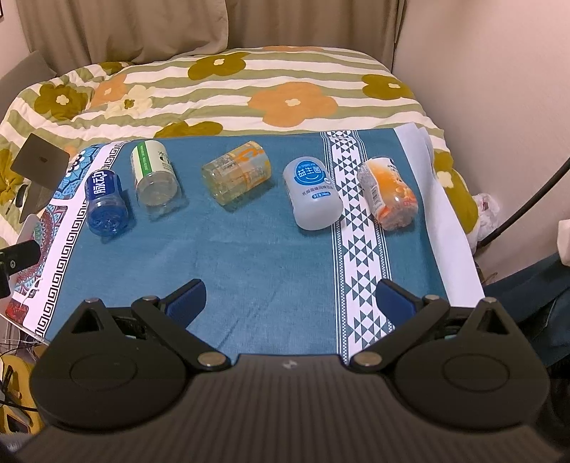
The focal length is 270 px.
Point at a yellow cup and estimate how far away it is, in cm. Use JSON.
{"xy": [236, 173], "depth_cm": 32.6}
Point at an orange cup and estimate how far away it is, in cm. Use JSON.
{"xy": [388, 192], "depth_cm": 30.4}
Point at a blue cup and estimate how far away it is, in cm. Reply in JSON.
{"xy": [105, 203], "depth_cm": 29.3}
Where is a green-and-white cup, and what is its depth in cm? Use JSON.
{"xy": [154, 178], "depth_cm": 32.0}
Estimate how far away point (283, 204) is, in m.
0.361
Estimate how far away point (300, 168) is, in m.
0.317
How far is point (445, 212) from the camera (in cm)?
28.8
